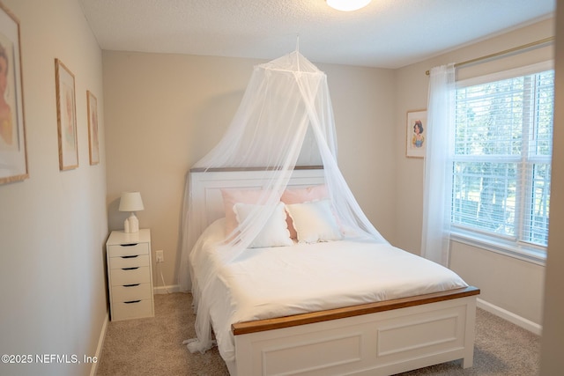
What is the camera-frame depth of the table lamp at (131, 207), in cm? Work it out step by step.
Edges: (131, 191), (131, 232)
Real span across the view ~ 39.1 cm
Apparent span = 232 - 191 = 41 px
Focal length ~ 380 px
Distance from the camera = focal length * real span / apparent span = 380 * 39.1 / 41 = 362.4 cm
